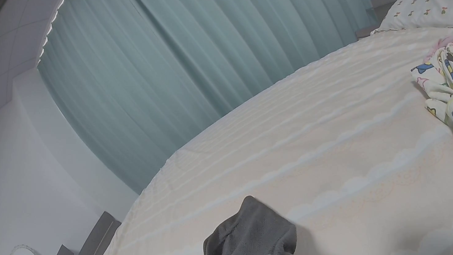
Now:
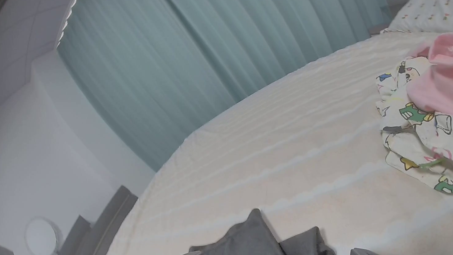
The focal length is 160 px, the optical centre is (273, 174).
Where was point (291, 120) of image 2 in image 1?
[297, 131]
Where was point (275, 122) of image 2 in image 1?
[273, 136]
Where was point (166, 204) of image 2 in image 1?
[138, 250]
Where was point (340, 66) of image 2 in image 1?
[340, 66]
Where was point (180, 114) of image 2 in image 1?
[161, 133]
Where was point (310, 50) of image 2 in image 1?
[297, 57]
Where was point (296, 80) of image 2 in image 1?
[289, 85]
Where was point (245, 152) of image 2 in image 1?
[234, 181]
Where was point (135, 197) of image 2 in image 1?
[119, 222]
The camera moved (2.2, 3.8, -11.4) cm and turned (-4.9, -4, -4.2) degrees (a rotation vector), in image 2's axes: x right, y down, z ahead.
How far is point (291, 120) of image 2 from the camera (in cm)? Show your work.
Match in image 1: (297, 131)
Lens distortion: small
With the camera's turn undone = (297, 131) rotated by (4.9, 4, 4.2) degrees = (313, 118)
Parallax in x = 313 - 291 = 22 px
Pixels from centre = 313 - 273 = 40 px
Depth = (focal length · move right - pixels from centre · move ahead) / parallax = (160 · 2.2 - 40 · (-11.4)) / 22 = (352 - (-456)) / 22 = 808 / 22 = 36.7 cm
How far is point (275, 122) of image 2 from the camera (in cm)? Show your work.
Match in image 1: (273, 136)
Lens distortion: small
With the camera's turn undone = (273, 136) rotated by (4.9, 4, 4.2) degrees = (288, 122)
Parallax in x = 288 - 275 = 13 px
Pixels from centre = 288 - 273 = 15 px
Depth = (focal length · move right - pixels from centre · move ahead) / parallax = (160 · 2.2 - 15 · (-11.4)) / 13 = (352 - (-171)) / 13 = 523 / 13 = 40.2 cm
